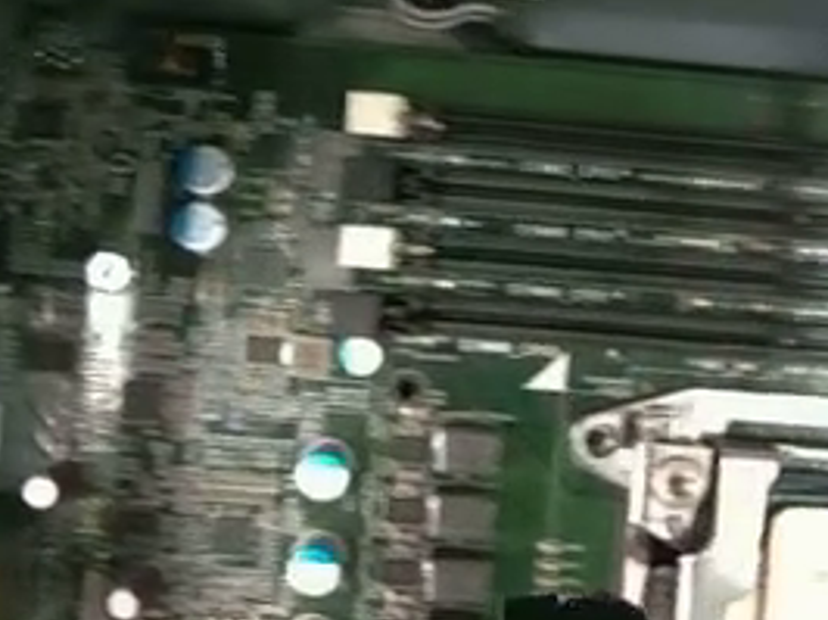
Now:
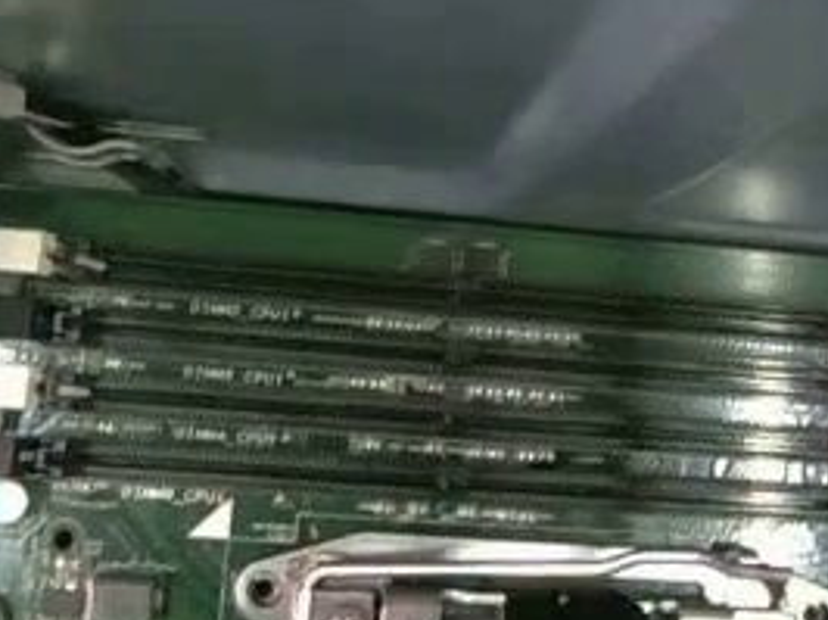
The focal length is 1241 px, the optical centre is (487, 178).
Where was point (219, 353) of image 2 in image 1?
[553, 212]
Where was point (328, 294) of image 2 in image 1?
[662, 154]
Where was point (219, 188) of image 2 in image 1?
[548, 46]
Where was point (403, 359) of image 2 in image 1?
[734, 219]
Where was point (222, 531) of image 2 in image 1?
[558, 383]
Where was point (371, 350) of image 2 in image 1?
[703, 210]
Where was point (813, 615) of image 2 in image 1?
out of view
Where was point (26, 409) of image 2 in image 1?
[383, 268]
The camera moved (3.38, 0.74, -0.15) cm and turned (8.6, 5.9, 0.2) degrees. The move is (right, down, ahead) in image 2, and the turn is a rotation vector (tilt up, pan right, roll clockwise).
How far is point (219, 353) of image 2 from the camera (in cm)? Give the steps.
In image 1: (553, 212)
Lens distortion: small
Corrected for the turn = (553, 212) rotated by (-8.6, -5.9, -0.2) degrees = (425, 401)
Shift in x = 425 - 219 = 206 px
Pixels from centre = 425 - 487 = -62 px
Depth = (focal length * move right - pixels from centre * move ahead) / shift = (1241 * 3.38 - (-62) * (-0.15)) / 206 = (4194.58 - 9.3) / 206 = 4185.28 / 206 = 20.3 cm
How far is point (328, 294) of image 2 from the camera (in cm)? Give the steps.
In image 1: (662, 154)
Lens distortion: small
Corrected for the turn = (662, 154) rotated by (-8.6, -5.9, -0.2) degrees = (534, 340)
Shift in x = 534 - 328 = 206 px
Pixels from centre = 534 - 487 = 47 px
Depth = (focal length * move right - pixels from centre * move ahead) / shift = (1241 * 3.38 - 47 * (-0.15)) / 206 = (4194.58 - (-7.05)) / 206 = 4201.63 / 206 = 20.4 cm
